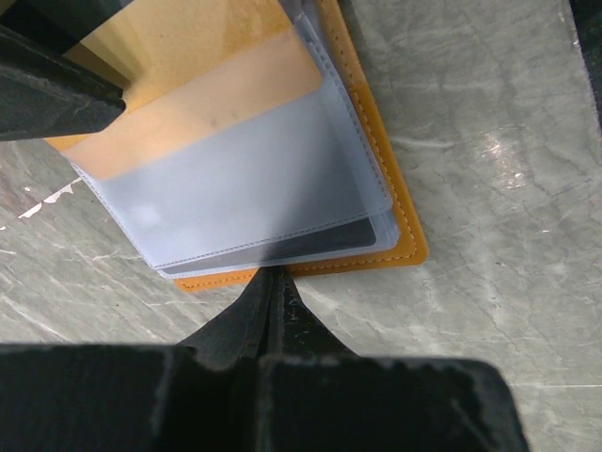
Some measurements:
1. 20 centimeters — is the spot at pixel x=242, y=40 closer than that to the camera?
(A) No (B) Yes
(B)
2. Find the difference in distance from the camera, the spot at pixel x=60, y=304 versus the spot at pixel x=356, y=202.
(A) 20 centimeters (B) 12 centimeters (C) 7 centimeters
(B)
3. Which is further into the scene, the spot at pixel x=272, y=176 or the spot at pixel x=541, y=53?
(A) the spot at pixel x=272, y=176 (B) the spot at pixel x=541, y=53
(A)
